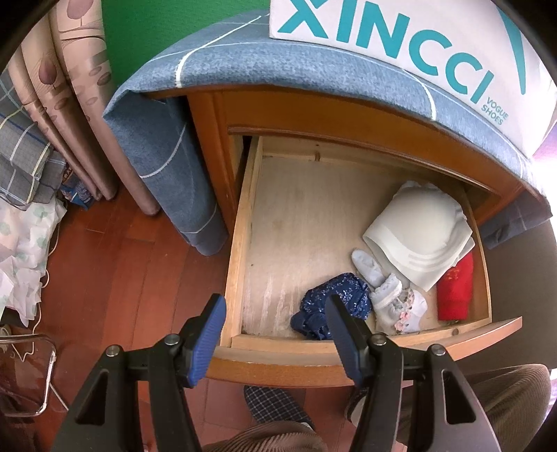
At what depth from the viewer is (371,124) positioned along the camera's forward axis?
0.143m

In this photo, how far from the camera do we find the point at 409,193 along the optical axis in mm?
257

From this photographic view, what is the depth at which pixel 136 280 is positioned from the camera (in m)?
0.492

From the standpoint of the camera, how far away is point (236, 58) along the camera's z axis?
6.8 cm

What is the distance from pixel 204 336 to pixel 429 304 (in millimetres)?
307

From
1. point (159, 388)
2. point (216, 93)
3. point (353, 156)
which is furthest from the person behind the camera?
point (353, 156)

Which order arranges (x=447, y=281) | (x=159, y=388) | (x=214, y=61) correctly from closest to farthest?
(x=159, y=388) < (x=214, y=61) < (x=447, y=281)

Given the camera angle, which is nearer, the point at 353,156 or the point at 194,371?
the point at 194,371

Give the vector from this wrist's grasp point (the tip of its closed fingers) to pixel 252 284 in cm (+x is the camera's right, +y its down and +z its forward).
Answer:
(-2.7, 1.9, 11.9)

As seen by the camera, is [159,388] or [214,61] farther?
[214,61]

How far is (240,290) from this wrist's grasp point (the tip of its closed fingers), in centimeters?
8.9

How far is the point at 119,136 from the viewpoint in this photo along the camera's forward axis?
9.4 centimetres

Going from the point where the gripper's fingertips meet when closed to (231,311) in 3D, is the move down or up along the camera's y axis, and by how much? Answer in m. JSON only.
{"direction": "down", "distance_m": 0.029}

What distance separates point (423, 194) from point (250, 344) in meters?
0.291

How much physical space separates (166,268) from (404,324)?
53.3 cm

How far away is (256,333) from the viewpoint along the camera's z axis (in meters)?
0.228

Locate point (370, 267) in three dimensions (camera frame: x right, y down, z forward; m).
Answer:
(0.121, 0.036, 0.251)

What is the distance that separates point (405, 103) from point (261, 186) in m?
0.245

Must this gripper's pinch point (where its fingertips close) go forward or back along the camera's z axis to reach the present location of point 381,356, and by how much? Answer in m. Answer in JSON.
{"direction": "back", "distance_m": 0.069}

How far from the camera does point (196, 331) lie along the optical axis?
3.11 inches

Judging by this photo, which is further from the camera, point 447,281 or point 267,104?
point 447,281

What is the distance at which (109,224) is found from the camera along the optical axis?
0.554 m

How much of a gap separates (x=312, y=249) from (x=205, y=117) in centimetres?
19.6

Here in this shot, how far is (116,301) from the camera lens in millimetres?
463

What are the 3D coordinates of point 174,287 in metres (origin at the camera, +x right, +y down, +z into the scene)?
(-0.254, 0.122, 0.492)

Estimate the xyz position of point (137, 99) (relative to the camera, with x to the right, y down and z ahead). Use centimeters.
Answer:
(-8.5, -8.5, 9.0)

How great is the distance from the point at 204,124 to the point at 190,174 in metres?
0.051
